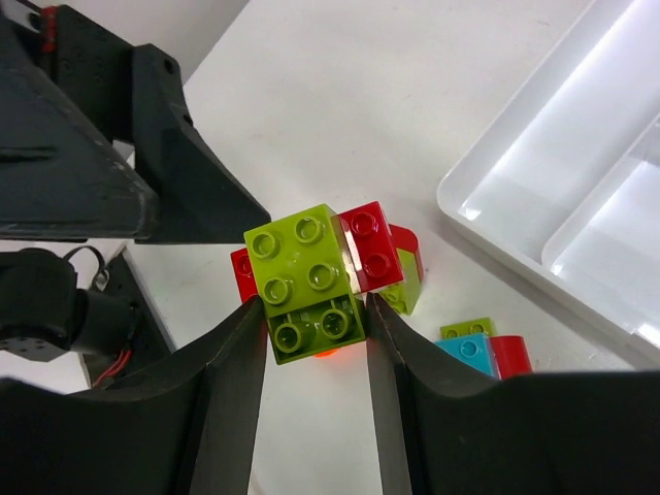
Estimate the true distance between the surface at <184, 122> and the red lego near <372, 243>. Round it.
=> around 4 inches
Compare the depth of the surface at <184, 122> and the red lego near <372, 243>. Which is farther?
=> the surface at <184, 122>
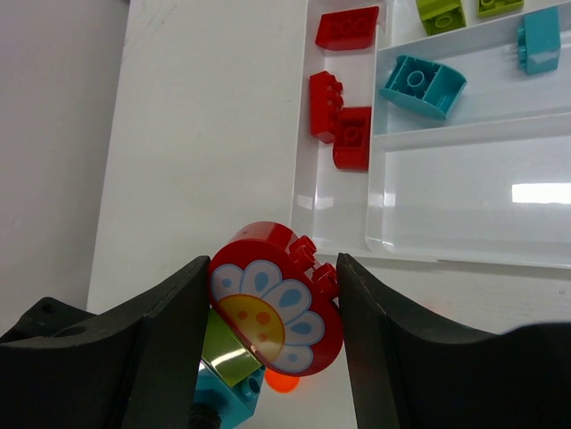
Estimate the true distance between the surface at <228, 237> and the red flower brick near <277, 308>. Round it.
=> around 12 inches
Compare the depth of the red flower brick near <277, 308> and the tray near <446, 223>. Which is farther?
=> the tray
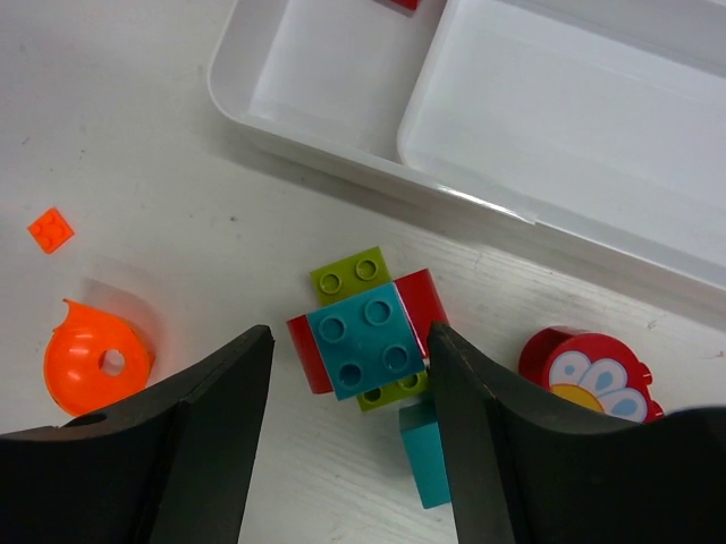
Estimate the true distance between the red brick near <422, 304> and the surface at <398, 77>. Round it.
=> around 4 inches
Compare the depth of the yellow-green brick near <353, 272> and the teal four-stud brick near <361, 340>. Which is farther?
=> the yellow-green brick
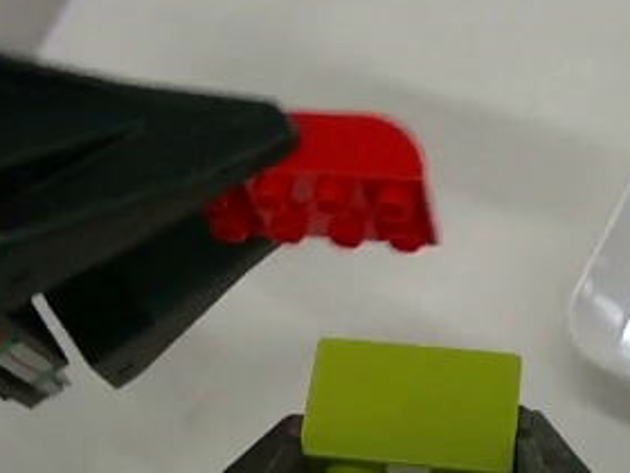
Estimate the true distance between the surface at <109, 120> and the surface at <484, 426>. Round it.
=> around 5 inches
Compare the depth of the surface at <354, 460> and the surface at <408, 41>. Which is farther?
=> the surface at <408, 41>
